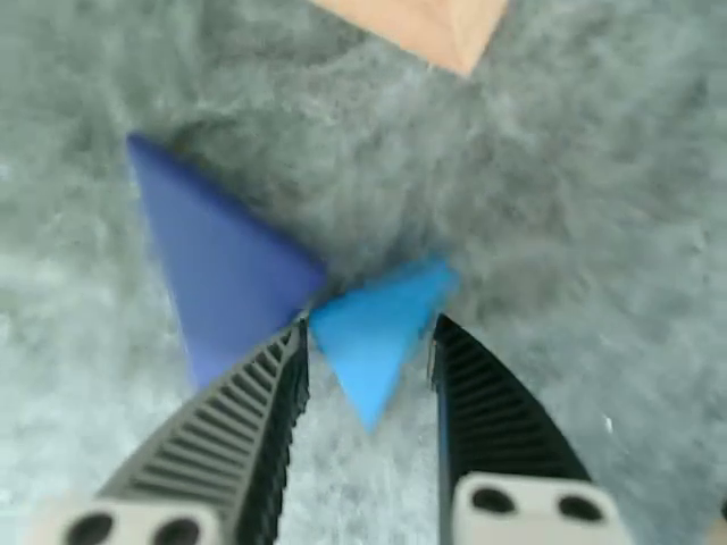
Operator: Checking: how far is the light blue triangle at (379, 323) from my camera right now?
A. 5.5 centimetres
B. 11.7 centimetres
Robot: B.
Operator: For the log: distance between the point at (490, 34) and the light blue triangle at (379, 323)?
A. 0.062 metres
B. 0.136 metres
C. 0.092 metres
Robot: A.
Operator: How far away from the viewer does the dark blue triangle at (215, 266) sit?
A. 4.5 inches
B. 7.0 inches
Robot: A.
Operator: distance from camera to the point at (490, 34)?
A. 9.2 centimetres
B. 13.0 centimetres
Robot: A.
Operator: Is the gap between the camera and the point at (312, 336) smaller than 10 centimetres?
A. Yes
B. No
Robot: B.
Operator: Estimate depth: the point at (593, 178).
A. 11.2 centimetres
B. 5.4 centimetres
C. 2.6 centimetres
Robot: A.
